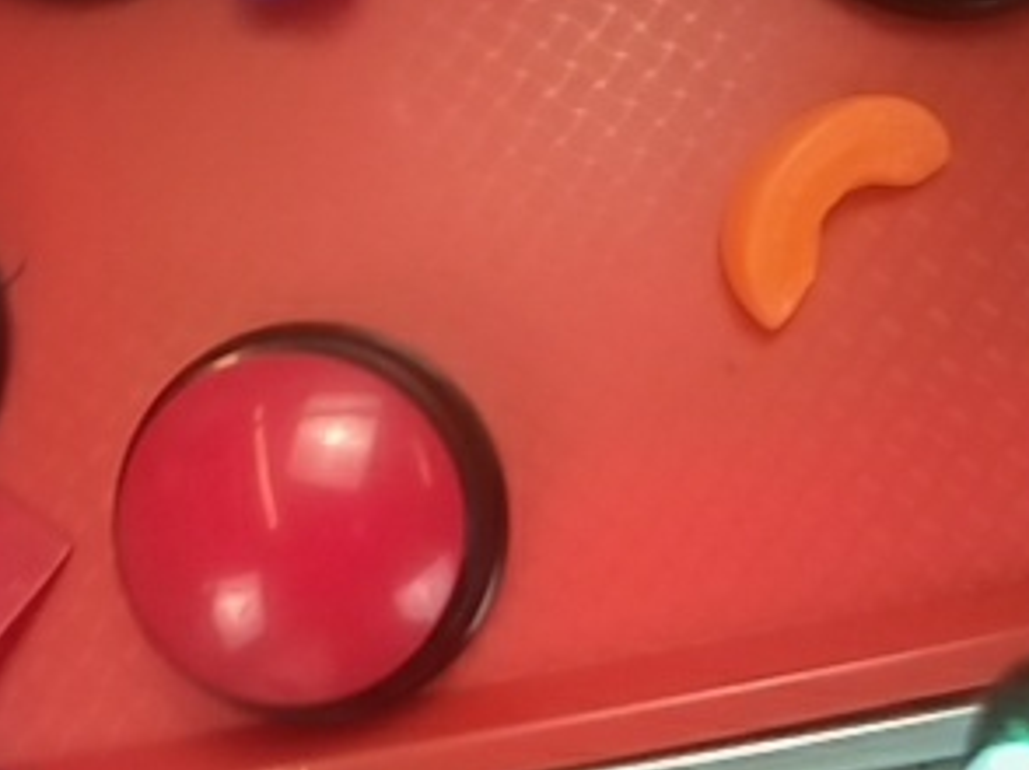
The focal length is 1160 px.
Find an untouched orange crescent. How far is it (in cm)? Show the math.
Location: (827, 201)
Edge pixels: (726, 286), (914, 98)
Apparent size = √((914 - 726)² + (286 - 98)²) = 266 px
Physical size ≈ 6.0 cm
Distance from the camera = focal length × physical size / apparent size = 1160 × 6.0 / 266 = 26.2 cm
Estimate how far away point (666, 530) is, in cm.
26.2
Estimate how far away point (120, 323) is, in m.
0.27
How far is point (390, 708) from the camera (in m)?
0.26
